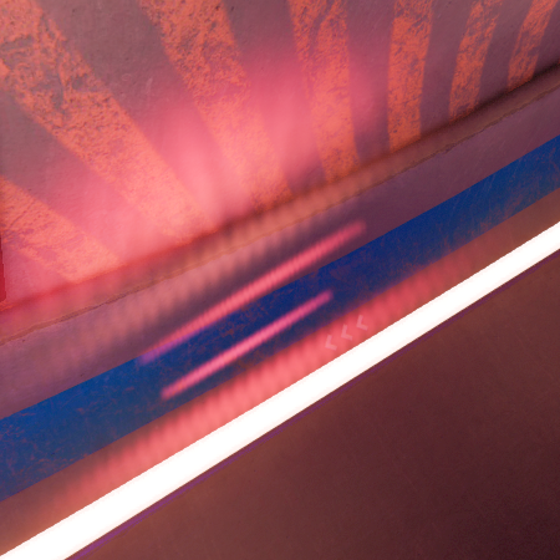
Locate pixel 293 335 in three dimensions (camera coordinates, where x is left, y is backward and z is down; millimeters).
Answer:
(-286, -9765, 1411)

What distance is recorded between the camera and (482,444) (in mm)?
10175

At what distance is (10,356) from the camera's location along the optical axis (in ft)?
19.3

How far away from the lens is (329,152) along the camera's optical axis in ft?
27.6

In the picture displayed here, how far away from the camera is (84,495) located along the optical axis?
7.17 m

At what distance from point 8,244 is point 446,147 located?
9.14 meters

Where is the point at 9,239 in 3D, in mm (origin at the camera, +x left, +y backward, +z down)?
(3783, -5350, -546)

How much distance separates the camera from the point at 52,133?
471 cm

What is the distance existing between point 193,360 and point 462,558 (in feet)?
25.2

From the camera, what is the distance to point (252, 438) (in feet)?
31.1

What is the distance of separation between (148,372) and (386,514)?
21.0 ft

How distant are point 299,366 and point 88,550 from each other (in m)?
5.93

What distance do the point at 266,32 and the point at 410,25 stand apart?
290 cm

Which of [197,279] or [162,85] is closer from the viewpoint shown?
[162,85]

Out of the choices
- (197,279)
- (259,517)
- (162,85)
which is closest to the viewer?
(162,85)

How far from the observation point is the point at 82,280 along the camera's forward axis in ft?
21.5

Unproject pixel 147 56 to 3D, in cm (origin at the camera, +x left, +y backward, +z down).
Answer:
(155, -477, -253)

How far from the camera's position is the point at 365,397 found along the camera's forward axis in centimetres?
1017

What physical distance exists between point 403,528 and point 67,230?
9.39 m

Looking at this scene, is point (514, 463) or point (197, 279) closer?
point (197, 279)

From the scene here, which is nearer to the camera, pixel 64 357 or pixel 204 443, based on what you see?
pixel 64 357

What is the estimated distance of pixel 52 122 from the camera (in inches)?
182

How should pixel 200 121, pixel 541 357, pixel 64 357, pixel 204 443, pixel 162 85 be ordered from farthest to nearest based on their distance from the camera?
1. pixel 541 357
2. pixel 204 443
3. pixel 64 357
4. pixel 200 121
5. pixel 162 85
